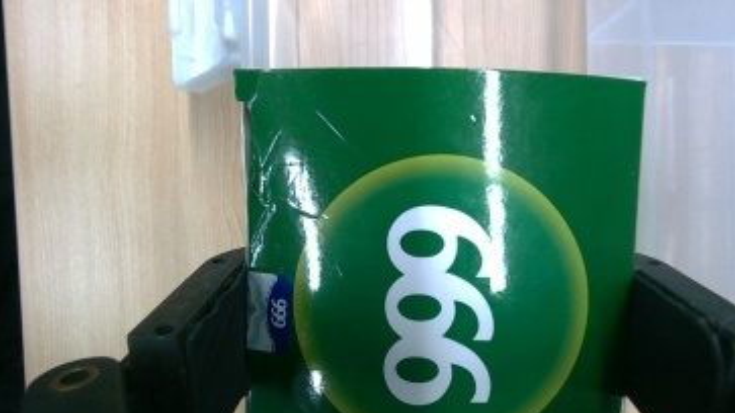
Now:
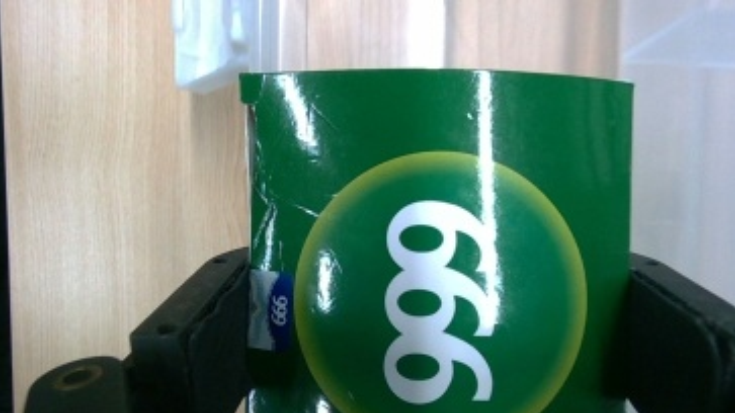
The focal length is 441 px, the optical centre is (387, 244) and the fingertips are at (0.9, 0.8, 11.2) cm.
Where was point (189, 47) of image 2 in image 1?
[185, 49]
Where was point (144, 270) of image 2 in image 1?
[148, 267]
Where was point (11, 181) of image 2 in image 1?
[19, 185]
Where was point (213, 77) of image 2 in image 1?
[209, 76]
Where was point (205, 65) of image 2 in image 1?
[201, 65]
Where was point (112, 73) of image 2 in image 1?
[113, 80]
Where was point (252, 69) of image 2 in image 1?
[245, 66]
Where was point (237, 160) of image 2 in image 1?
[235, 158]
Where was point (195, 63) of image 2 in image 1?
[191, 64]
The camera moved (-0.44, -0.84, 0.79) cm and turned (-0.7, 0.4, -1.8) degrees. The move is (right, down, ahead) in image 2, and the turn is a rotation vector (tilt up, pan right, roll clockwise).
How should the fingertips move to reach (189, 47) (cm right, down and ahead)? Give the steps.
In image 1: (185, 49)
Lens distortion: small, but the parallax is too slight for a reliable depth
Depth ≈ 17.2 cm
Right of the camera = (x - centre x) · depth / focal length = (189 - 387) · 17.2 / 441 = -7.7 cm
Down from the camera = (y - centre y) · depth / focal length = (47 - 244) · 17.2 / 441 = -7.7 cm
Offset = (right, down, depth) - fingertips = (-7.7, -7.7, 17.2) - (0.9, 0.8, 11.2) = (-8.6, -8.5, 6.0) cm
Between the fingers? no
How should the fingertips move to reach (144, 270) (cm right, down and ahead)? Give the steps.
In image 1: (148, 267)
Lens distortion: small
Corrected for the turn = (148, 267) rotated by (0.7, -0.4, 1.8) degrees = (144, 254)
Shift in y = 254 - 270 = -16 px
Pixels from centre = 254 - 244 = 10 px
Depth = (focal length · move down - pixels from centre · move ahead) / shift = (441 · (-0.84) - 10 · 0.79) / (-16) = (-370.44 - 7.9) / (-16) = -378.34 / (-16) = 23.6 cm
Right of the camera = (x - centre x) · depth / focal length = (144 - 387) · 23.6 / 441 = -13.0 cm
Down from the camera = (y - centre y) · depth / focal length = (270 - 244) · 23.6 / 441 = 1.4 cm
Offset = (right, down, depth) - fingertips = (-13.0, 1.4, 23.6) - (0.9, 0.8, 11.2) = (-13.9, 0.6, 12.4) cm
Between the fingers? no
